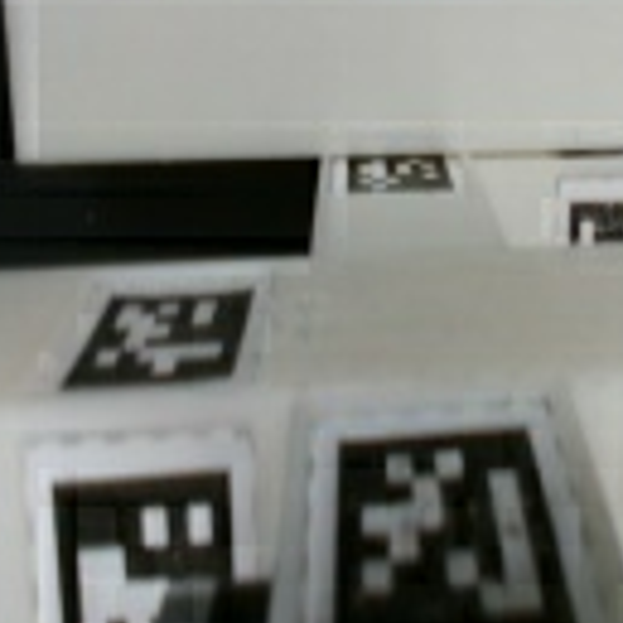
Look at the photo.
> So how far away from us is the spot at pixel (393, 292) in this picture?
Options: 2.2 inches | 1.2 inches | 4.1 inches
4.1 inches
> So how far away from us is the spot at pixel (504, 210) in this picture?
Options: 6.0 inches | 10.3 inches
6.0 inches
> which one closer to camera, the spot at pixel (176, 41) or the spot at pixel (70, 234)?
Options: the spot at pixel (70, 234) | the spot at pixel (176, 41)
the spot at pixel (176, 41)
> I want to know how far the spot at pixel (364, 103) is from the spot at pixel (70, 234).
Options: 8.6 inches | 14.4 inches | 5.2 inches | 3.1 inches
3.1 inches
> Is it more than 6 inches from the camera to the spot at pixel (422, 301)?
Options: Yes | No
No
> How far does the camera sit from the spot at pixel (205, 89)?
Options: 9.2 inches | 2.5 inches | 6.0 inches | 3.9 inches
6.0 inches
